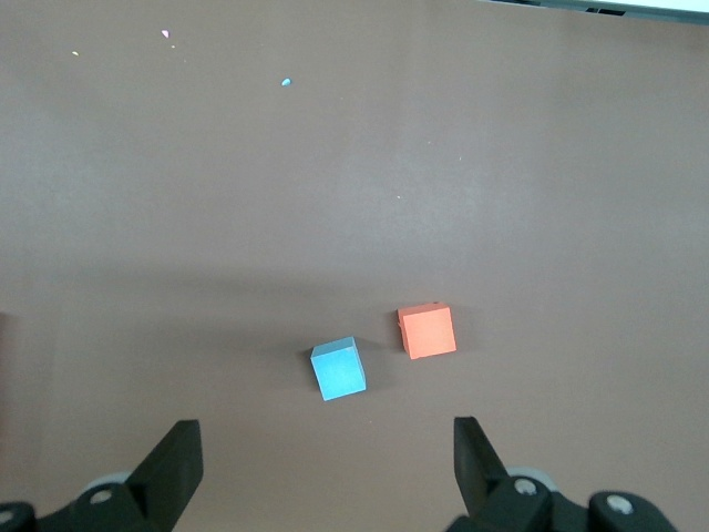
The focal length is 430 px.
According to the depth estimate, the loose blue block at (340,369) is fifty-six centimetres from the camera.
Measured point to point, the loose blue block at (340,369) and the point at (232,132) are thirty-six centimetres apart.
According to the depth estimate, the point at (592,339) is sixty-two centimetres from the camera.
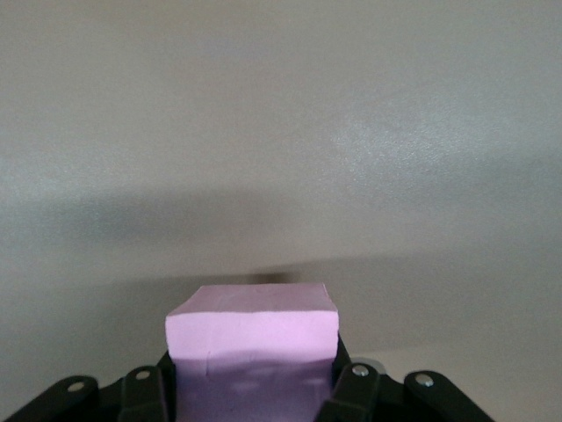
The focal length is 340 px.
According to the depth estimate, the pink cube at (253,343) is twelve centimetres from the camera.
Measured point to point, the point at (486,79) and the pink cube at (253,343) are twenty-one centimetres apart.
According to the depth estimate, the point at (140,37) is twenty centimetres from the camera.
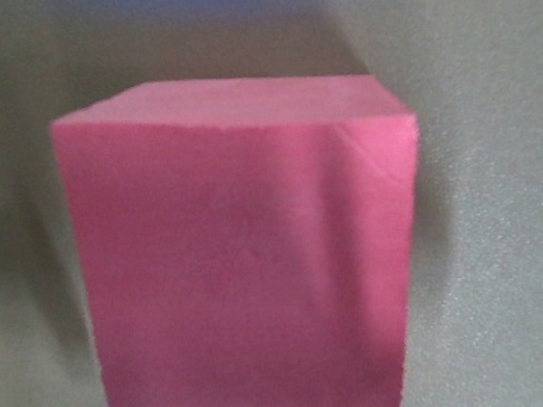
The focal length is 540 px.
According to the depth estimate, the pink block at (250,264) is ten centimetres from the camera.
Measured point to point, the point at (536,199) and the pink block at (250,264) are nine centimetres apart.
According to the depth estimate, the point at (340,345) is ten centimetres from the camera.
